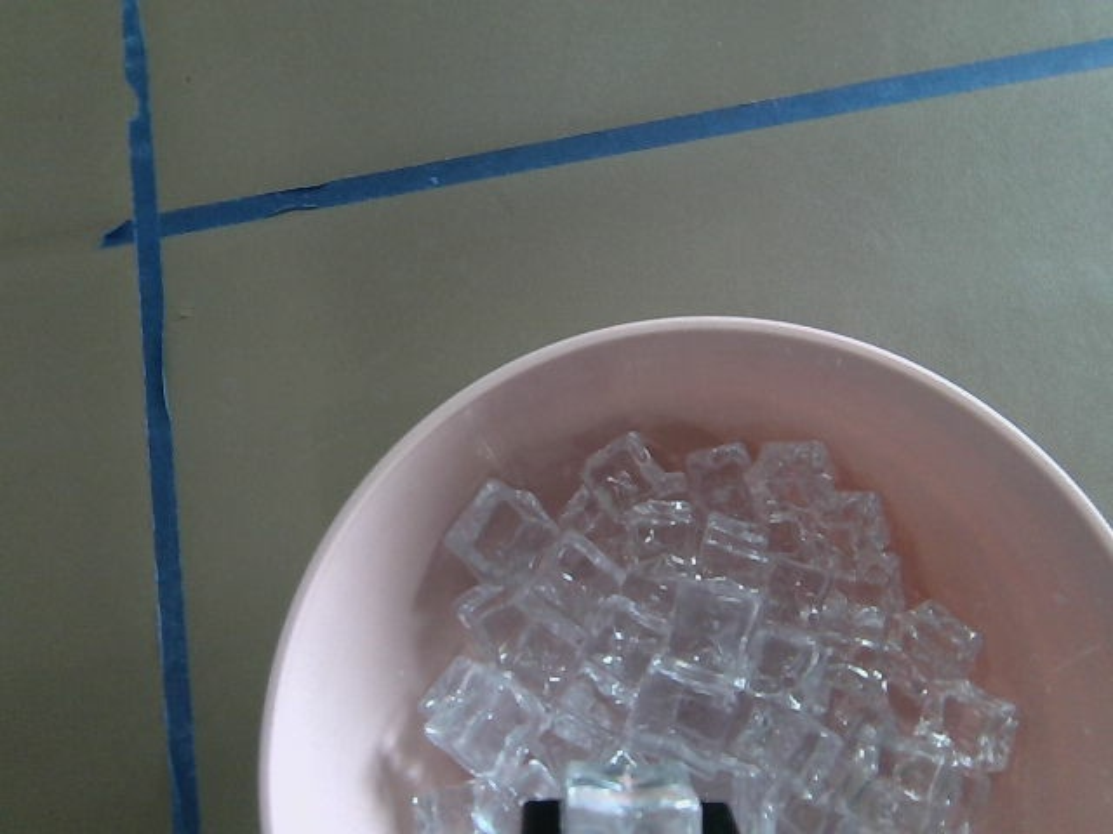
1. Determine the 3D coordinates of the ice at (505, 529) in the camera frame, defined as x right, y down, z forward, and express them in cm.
(-1.6, 3.5, 24.2)
